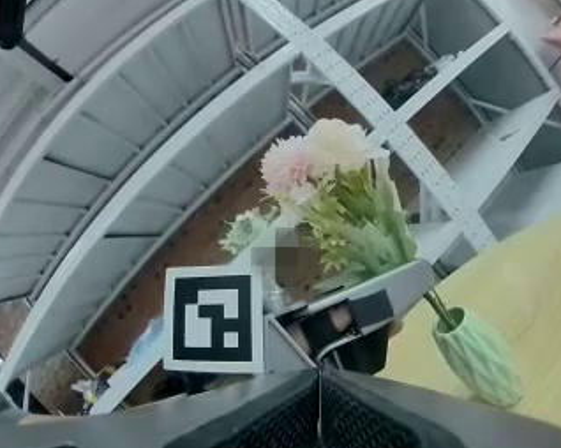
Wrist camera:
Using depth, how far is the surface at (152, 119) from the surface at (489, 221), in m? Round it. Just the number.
1.9
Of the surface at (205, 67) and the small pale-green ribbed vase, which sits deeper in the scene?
surface at (205, 67)
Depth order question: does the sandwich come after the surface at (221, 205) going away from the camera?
sandwich not found
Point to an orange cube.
no orange cube in view
